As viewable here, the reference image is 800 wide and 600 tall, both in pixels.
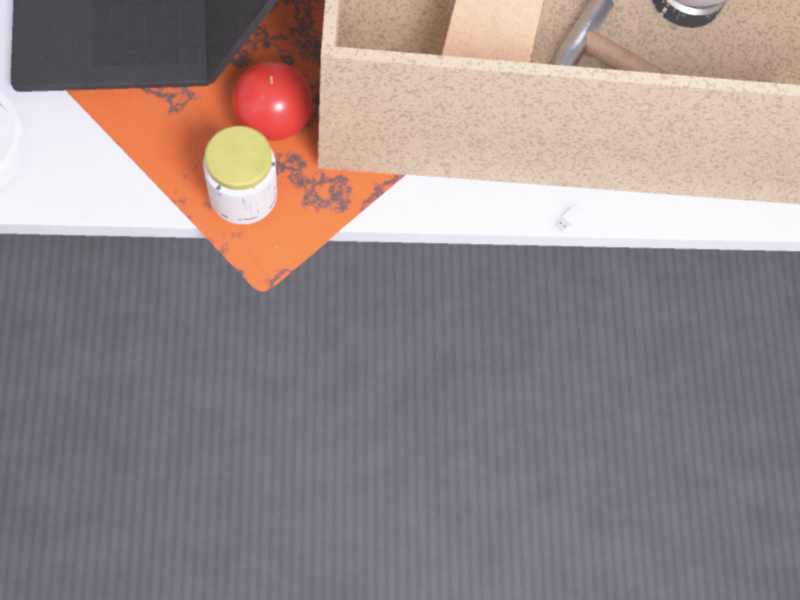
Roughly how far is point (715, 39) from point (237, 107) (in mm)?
555

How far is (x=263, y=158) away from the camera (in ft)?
3.437

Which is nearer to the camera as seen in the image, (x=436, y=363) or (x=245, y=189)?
(x=245, y=189)

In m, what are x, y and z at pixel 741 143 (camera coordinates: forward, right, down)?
(1.062, 0.335, -0.153)

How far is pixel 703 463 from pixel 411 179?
2.787 ft

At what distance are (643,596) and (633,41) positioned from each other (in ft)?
2.860

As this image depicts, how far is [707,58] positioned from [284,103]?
0.494 metres

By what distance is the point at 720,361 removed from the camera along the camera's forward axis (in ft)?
5.917

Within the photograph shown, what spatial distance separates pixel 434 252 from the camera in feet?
5.988

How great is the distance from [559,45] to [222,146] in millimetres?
418

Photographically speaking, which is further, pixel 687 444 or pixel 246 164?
pixel 687 444

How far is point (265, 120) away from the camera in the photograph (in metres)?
1.101

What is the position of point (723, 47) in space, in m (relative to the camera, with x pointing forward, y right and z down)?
(1.243, 0.371, -0.290)

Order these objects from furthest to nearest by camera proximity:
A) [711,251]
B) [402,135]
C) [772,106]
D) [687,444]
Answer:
[711,251] → [687,444] → [402,135] → [772,106]

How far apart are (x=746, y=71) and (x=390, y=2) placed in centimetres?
41.3

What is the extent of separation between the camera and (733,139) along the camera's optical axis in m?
1.055

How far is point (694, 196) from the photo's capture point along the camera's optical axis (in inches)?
46.43

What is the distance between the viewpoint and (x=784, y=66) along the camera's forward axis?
1.242 metres

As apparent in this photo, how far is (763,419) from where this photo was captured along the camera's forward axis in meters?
1.776

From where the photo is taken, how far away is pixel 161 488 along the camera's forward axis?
5.443 feet

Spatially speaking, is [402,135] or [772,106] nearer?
[772,106]

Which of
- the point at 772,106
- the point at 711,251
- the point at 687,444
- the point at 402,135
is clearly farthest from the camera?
the point at 711,251

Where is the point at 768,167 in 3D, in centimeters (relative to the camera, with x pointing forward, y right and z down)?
(110.8, 37.6, -13.5)
